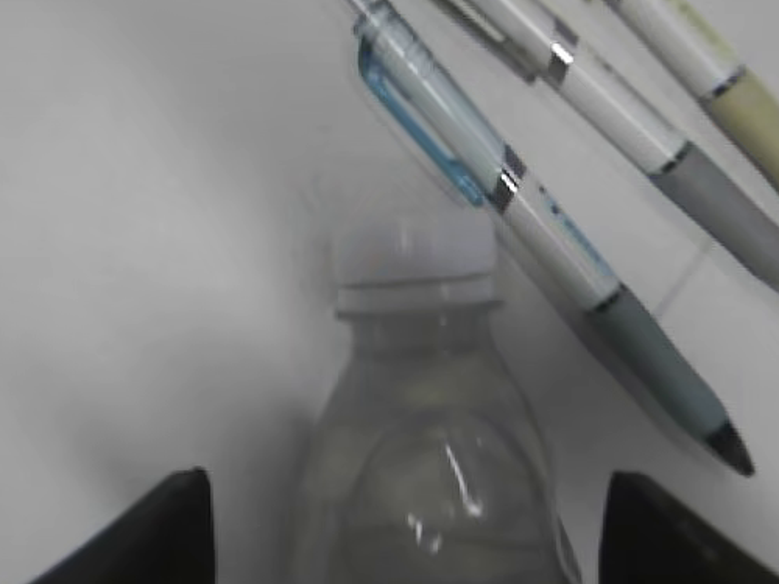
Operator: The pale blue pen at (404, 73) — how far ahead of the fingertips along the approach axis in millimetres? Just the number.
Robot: 87
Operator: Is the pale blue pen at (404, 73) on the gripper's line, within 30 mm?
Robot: No
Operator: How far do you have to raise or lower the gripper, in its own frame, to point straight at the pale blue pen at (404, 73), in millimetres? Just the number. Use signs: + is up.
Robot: 67
